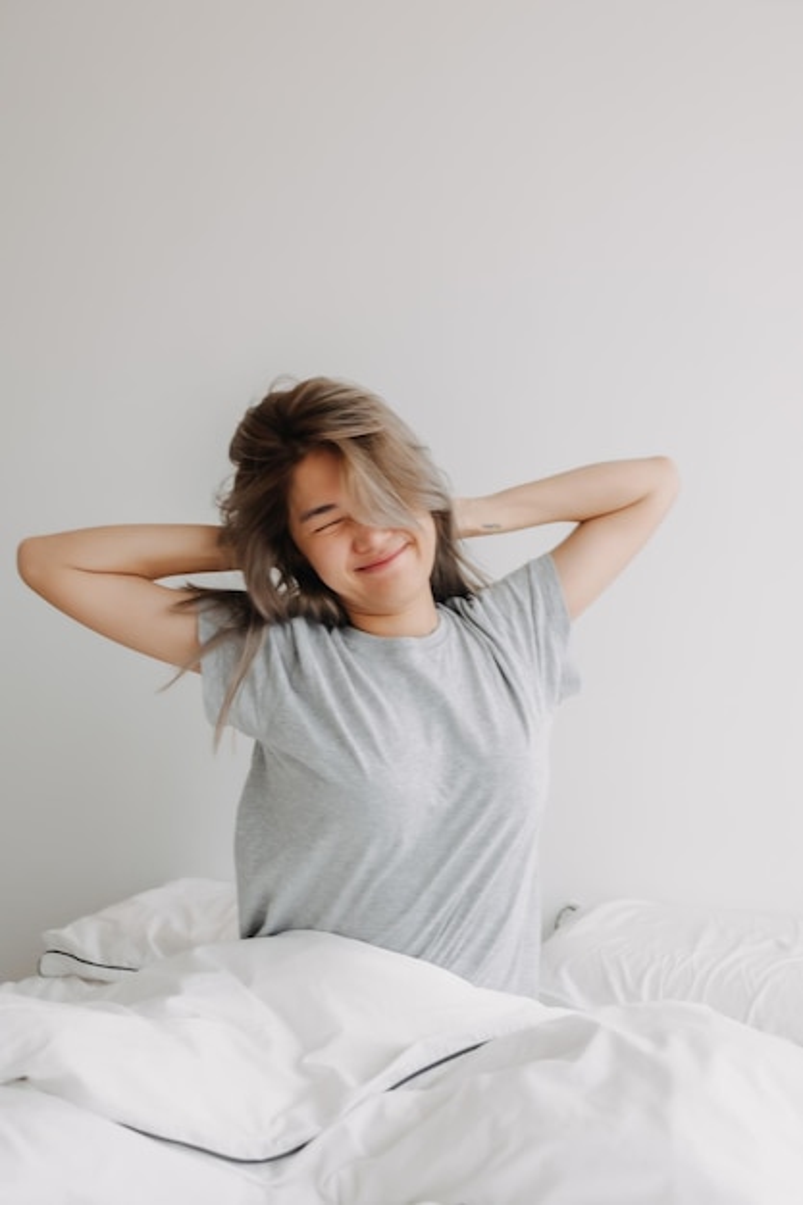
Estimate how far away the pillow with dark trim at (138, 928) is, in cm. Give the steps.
Endpoints: (38, 967), (236, 901)
Actual size ~ 30.6 cm
Size in the image = sqrt((236 - 38)**2 + (967 - 901)**2) = 209 px
Focal length ~ 1340 px
Distance from the camera = focal length * actual size / size in the image = 1340 * 30.6 / 209 = 196.2 cm
